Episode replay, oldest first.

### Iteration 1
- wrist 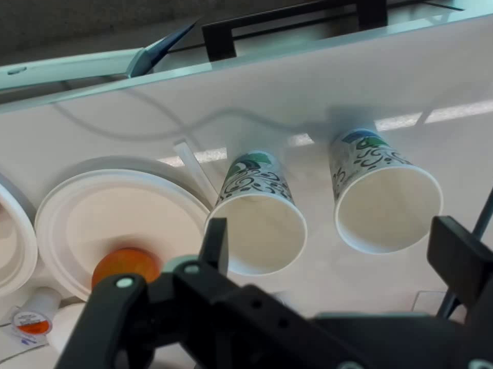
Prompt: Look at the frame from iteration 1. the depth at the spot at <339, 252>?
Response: 467 mm

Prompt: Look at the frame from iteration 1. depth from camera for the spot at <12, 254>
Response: 471 mm


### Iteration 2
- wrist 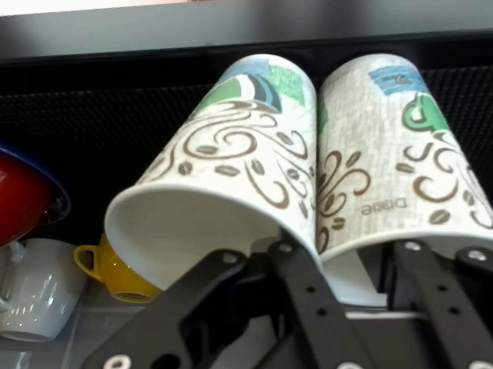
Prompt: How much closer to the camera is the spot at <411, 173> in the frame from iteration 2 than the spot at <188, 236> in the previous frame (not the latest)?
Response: 307 mm

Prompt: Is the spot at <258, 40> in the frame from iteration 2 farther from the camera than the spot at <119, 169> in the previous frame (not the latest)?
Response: no

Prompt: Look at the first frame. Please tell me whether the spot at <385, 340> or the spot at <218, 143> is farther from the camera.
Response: the spot at <218, 143>

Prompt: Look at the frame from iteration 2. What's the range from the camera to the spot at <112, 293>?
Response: 392 mm

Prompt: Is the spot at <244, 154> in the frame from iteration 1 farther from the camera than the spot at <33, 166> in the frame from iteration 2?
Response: yes

